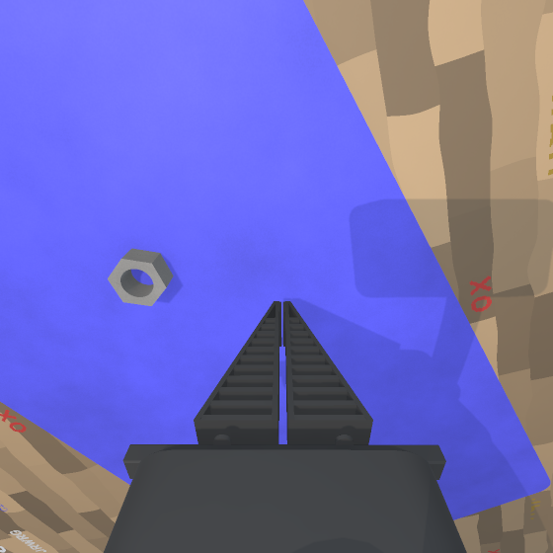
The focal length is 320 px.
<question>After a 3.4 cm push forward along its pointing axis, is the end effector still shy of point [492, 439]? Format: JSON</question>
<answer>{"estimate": false}</answer>
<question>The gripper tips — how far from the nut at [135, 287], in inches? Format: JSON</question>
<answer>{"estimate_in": 3}</answer>
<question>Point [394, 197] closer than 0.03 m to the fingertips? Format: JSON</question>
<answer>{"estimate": false}</answer>
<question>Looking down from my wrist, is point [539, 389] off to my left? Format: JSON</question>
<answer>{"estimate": false}</answer>
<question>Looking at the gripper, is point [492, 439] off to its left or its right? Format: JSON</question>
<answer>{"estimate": "right"}</answer>
